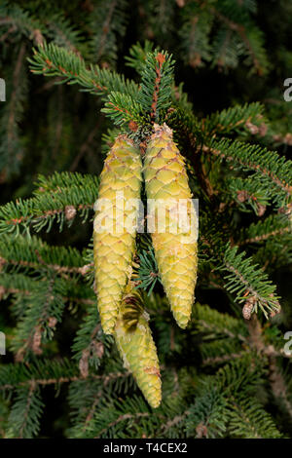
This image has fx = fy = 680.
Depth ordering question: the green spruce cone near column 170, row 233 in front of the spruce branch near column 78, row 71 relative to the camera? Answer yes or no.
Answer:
yes
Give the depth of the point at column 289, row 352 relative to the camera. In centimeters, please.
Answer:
It's roughly 58.3 cm from the lens.
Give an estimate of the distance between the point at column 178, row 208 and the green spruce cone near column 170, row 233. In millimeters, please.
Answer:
16 mm or so.
